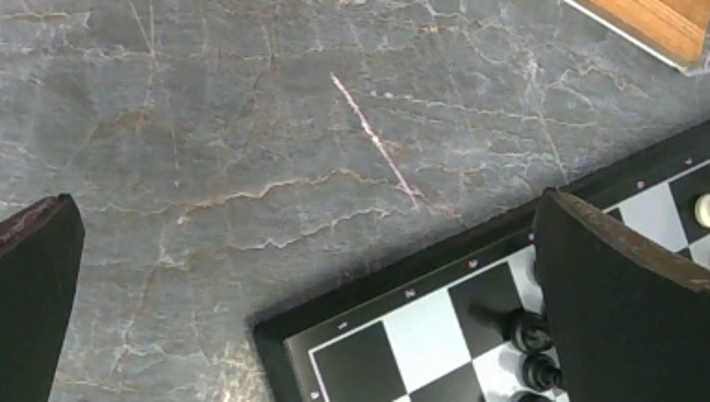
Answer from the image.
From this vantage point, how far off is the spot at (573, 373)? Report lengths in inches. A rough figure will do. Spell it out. five inches
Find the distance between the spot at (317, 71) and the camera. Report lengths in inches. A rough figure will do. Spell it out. thirteen inches
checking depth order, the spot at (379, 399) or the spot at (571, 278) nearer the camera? the spot at (571, 278)
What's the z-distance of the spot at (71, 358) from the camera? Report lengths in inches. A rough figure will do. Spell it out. twelve inches
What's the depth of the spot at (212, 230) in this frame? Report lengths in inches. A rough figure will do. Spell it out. twelve inches
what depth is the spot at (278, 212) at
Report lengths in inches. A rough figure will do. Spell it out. thirteen inches
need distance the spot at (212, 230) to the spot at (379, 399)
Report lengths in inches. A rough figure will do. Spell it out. four inches
